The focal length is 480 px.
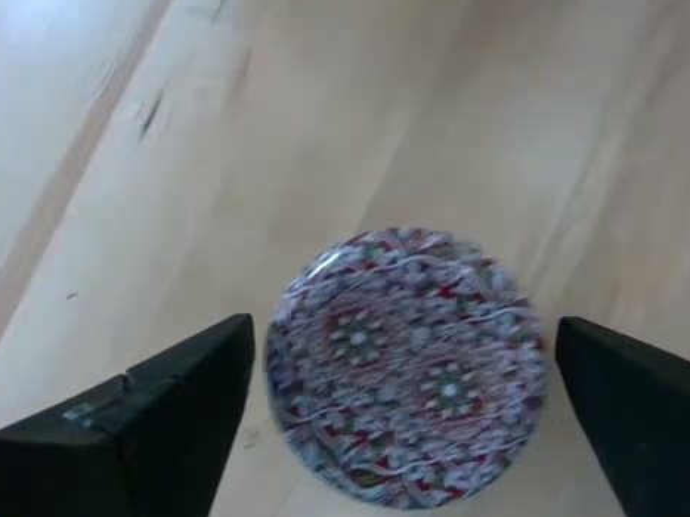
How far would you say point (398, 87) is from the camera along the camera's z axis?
5.65 inches

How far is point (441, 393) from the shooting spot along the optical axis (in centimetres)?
9.8

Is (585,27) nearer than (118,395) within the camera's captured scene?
No

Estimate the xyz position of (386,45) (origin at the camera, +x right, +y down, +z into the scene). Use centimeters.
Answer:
(1.3, -6.4, 14.5)

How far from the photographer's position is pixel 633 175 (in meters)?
0.133

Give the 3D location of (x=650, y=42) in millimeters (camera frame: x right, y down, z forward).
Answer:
(88, -63, 134)

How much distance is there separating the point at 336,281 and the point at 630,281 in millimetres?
88

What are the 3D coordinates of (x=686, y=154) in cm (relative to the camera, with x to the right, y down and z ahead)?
(9.7, -3.0, 13.1)

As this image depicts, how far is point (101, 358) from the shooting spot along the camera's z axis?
0.151 m

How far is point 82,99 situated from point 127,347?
0.081 meters

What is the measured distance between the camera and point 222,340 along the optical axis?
9.2 centimetres

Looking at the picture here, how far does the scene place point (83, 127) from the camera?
156mm

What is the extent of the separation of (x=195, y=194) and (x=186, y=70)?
0.130ft

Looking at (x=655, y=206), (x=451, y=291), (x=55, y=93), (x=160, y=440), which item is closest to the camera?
(x=160, y=440)

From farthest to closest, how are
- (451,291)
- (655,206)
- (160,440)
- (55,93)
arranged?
1. (55,93)
2. (655,206)
3. (451,291)
4. (160,440)

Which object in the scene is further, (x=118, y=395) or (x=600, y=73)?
(x=600, y=73)

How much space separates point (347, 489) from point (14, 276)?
0.421ft

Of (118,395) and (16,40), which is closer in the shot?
(118,395)

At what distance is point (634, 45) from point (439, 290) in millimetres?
101

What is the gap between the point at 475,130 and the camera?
0.140m

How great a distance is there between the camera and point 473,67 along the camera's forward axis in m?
0.141

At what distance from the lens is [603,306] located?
0.132m

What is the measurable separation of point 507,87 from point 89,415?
0.132 m
